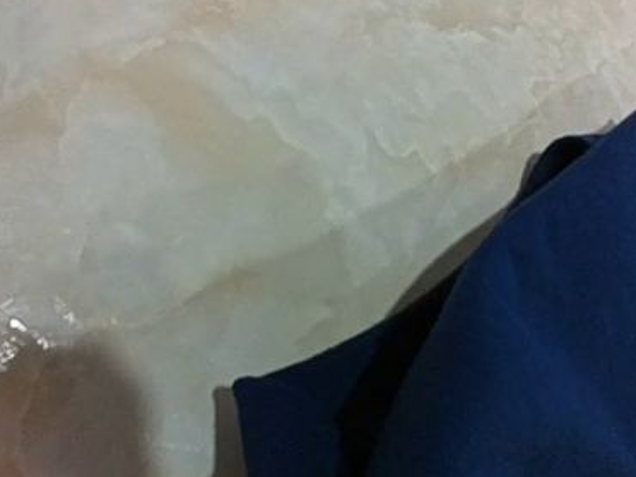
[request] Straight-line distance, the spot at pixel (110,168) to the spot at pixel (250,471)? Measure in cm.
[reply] roughly 7.2 cm
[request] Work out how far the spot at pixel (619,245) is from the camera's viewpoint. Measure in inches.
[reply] Around 6.7 in.
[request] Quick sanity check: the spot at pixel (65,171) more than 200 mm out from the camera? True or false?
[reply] False.
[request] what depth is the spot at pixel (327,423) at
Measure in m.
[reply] Close to 0.120 m.
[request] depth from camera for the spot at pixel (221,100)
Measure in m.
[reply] Approximately 0.142 m.
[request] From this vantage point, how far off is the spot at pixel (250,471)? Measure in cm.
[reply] It's 11.4 cm away.
